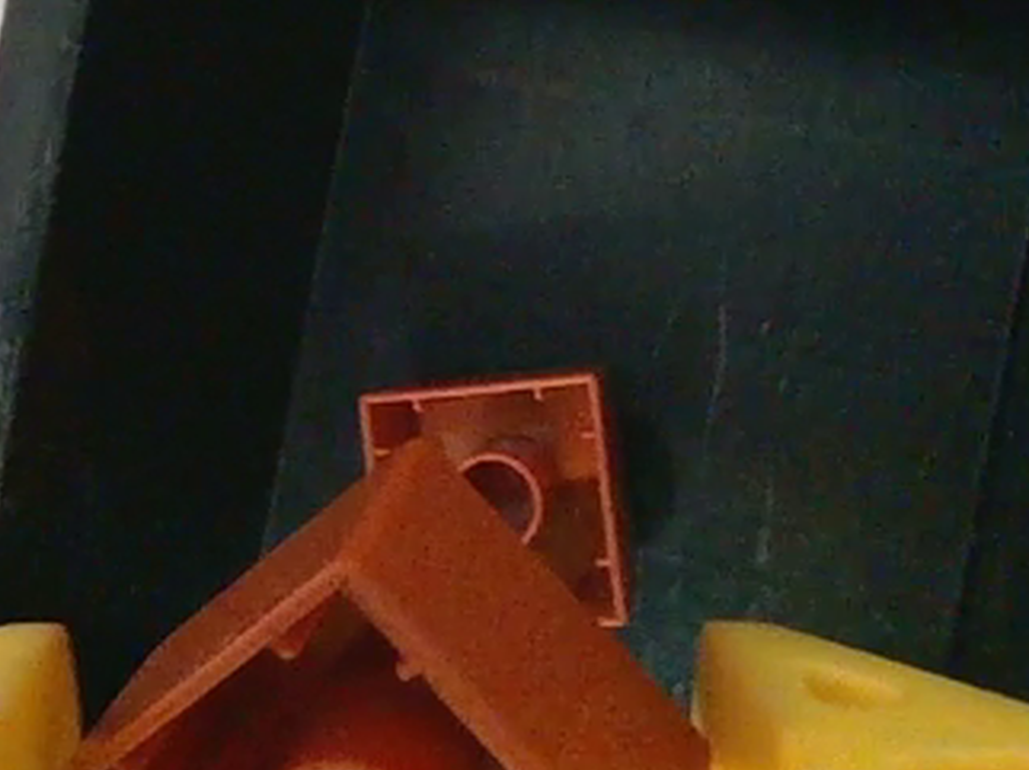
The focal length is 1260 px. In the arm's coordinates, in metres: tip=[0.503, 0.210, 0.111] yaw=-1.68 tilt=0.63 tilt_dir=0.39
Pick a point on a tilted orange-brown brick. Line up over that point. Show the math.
Tilted orange-brown brick: pixel (375, 717)
Spot straight below the gripper: (383, 689)
Error right in the image ≈ 0.003 m
Error up in the image ≈ 0.001 m
Image right, in the arm's axes = (cos(yaw), sin(yaw)) = (cos(-1.68), sin(-1.68)) = (-0.109, -0.994)
Image up, in the arm's axes = (-sin(yaw), cos(yaw)) = (0.994, -0.109)
Move = error right × image right + error up × image up = 0.003 × (-0.109, -0.994) + 0.001 × (0.994, -0.109) = (0.001, -0.003) m
New position = tip + move = (0.503, 0.210) + (0.001, -0.003) = (0.504, 0.207) m
Distance to move = √(0.001² + (-0.003)²) = 0.003 m
Lined up already (within 0.02 m)? 0.003 < 0.02, so yes
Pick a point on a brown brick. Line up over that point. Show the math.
Brown brick: pixel (541, 452)
Spot straight below the gripper: (383, 689)
Error right in the image ≈ -0.003 m
Error up in the image ≈ 0.011 m
Image right, in the arm's axes = (cos(yaw), sin(yaw)) = (cos(-1.68), sin(-1.68)) = (-0.109, -0.994)
Image up, in the arm's axes = (-sin(yaw), cos(yaw)) = (0.994, -0.109)
Move = error right × image right + error up × image up = -0.003 × (-0.109, -0.994) + 0.011 × (0.994, -0.109) = (0.011, 0.002) m
New position = tip + move = (0.503, 0.210) + (0.011, 0.002) = (0.514, 0.212) m
Distance to move = √(0.011² + 0.002²) = 0.011 m
Lined up already (within 0.02 m)? 0.011 < 0.02, so yes
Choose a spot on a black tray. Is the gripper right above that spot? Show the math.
Black tray: pixel (154, 11)
Spot straight below the gripper: (383, 689)
Error right in the image ≈ -0.035 m
Error up in the image ≈ 0.061 m
Image right, in the arm's axes = (cos(yaw), sin(yaw)) = (cos(-1.68), sin(-1.68)) = (-0.109, -0.994)
Image up, in the arm's axes = (-sin(yaw), cos(yaw)) = (0.994, -0.109)
Move = error right × image right + error up × image up = -0.035 × (-0.109, -0.994) + 0.061 × (0.994, -0.109) = (0.064, 0.028) m
New position = tip + move = (0.503, 0.210) + (0.064, 0.028) = (0.567, 0.238) m
Distance to move = √(0.064² + 0.028²) = 0.070 m
Lined up (within 0.02 m)? 0.070 ≥ 0.02, so no
